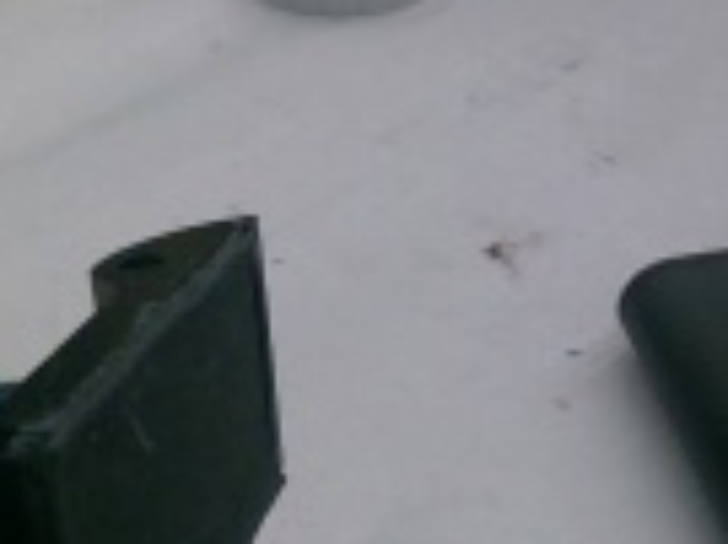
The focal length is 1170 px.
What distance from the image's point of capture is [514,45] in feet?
0.99

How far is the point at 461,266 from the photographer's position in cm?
24.0

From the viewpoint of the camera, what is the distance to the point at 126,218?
0.861 feet

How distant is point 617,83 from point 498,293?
0.08m

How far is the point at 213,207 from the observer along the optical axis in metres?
0.26

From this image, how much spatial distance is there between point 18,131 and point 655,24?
160 millimetres

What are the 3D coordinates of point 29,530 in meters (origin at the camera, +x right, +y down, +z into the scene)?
(-0.019, 0.015, 0.075)

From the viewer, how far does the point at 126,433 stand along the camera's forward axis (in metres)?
0.08

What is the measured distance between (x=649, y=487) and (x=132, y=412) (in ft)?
0.42

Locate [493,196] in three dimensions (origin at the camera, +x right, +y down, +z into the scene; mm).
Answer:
(29, -17, 256)

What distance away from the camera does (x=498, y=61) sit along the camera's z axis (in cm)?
29.9

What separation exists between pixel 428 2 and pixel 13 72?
10.6 cm

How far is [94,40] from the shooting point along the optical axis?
32.1 centimetres

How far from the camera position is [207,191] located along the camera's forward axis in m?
0.27

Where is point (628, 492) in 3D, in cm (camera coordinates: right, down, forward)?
(4.4, 3.7, 19.2)

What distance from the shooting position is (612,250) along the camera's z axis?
23.9 centimetres

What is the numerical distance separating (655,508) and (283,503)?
61 millimetres
